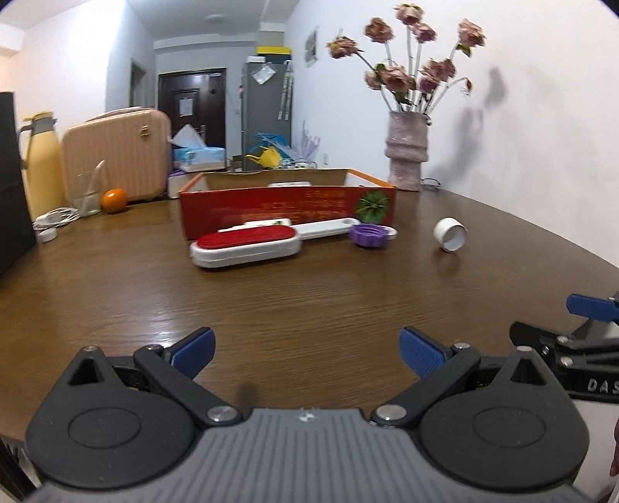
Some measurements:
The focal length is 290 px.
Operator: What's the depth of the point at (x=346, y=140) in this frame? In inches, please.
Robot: 67.6 in.
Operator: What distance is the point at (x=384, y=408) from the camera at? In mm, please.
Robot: 61 mm.
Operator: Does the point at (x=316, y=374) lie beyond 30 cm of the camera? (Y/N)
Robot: N.
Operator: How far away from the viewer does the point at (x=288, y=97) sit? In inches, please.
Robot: 112.8 in.
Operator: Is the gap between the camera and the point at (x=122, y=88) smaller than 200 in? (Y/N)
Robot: Y.
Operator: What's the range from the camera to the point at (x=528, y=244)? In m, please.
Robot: 0.426 m.
